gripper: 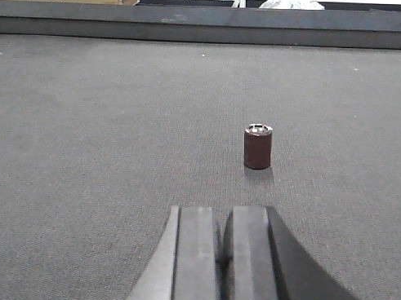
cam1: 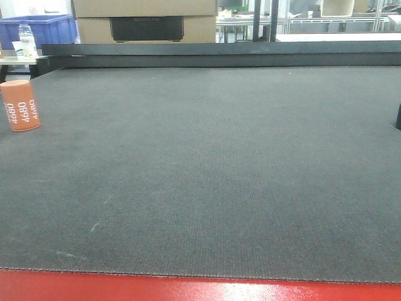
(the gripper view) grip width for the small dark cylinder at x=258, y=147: 0.03 meters
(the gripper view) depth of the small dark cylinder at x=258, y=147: 0.42 meters
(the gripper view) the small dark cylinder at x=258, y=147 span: 0.05 meters
